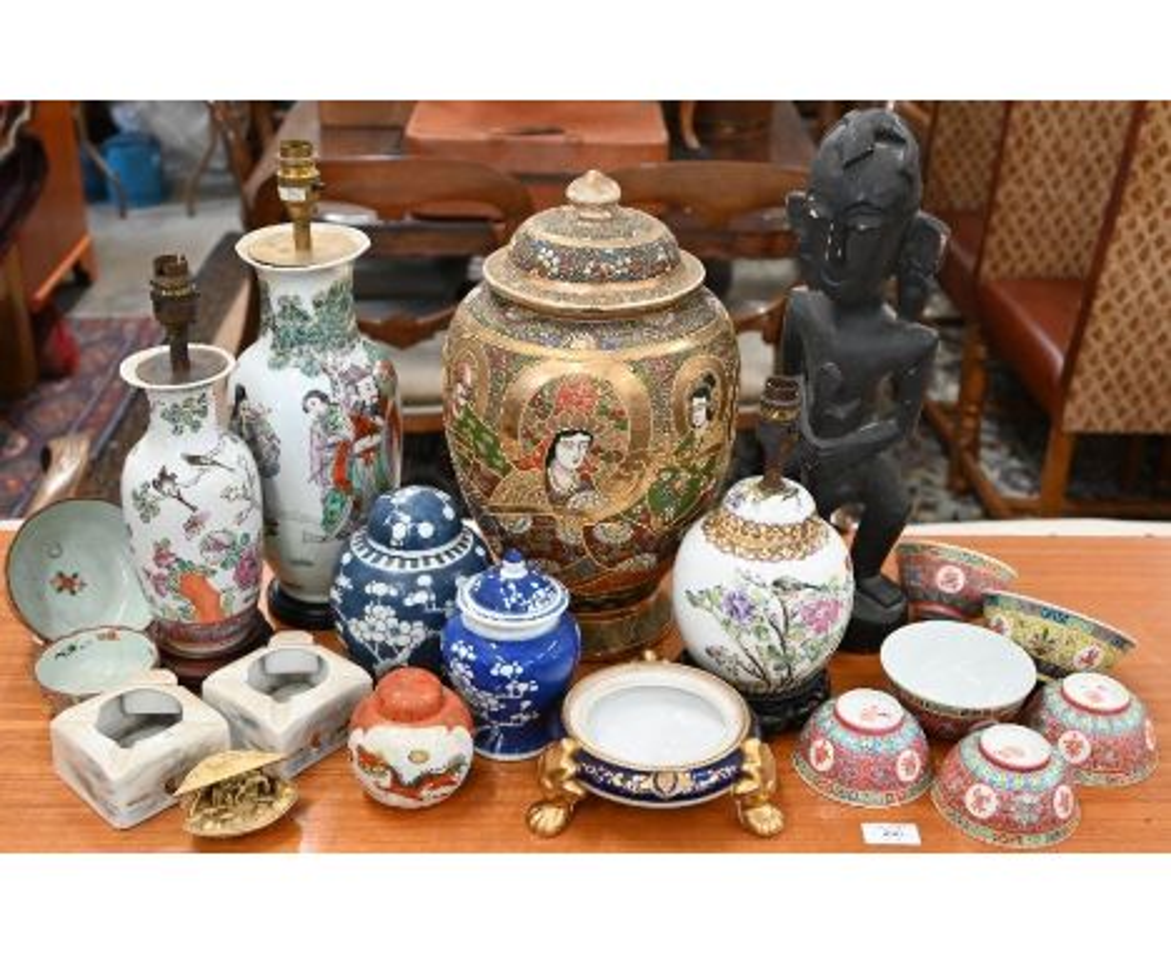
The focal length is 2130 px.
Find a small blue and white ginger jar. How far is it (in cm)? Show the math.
Pixel: (511, 656)
Endpoints: (511, 551), (511, 759)
Apparent size = 759 - 551 = 208 px
Physical size ~ 18.2 cm
Depth = focal length * physical size / apparent size = 2130 * 18.2 / 208 = 186.4 cm
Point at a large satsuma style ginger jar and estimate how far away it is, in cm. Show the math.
Pixel: (594, 404)
Endpoints: (584, 178), (604, 654)
Apparent size = sqrt((604 - 584)**2 + (654 - 178)**2) = 476 px
Physical size ~ 42.9 cm
Depth = focal length * physical size / apparent size = 2130 * 42.9 / 476 = 192.0 cm
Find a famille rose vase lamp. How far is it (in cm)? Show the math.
Pixel: (314, 396)
Endpoints: (299, 141), (319, 626)
Apparent size = sqrt((319 - 299)**2 + (626 - 141)**2) = 485 px
Physical size ~ 45.6 cm
Depth = focal length * physical size / apparent size = 2130 * 45.6 / 485 = 200.3 cm
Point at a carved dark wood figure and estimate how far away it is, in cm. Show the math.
Pixel: (861, 341)
Endpoints: (861, 111), (861, 646)
Apparent size = 646 - 111 = 535 px
Physical size ~ 49.2 cm
Depth = focal length * physical size / apparent size = 2130 * 49.2 / 535 = 195.9 cm
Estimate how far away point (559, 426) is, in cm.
189.1
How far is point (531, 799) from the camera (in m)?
1.898
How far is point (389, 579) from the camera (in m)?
1.927
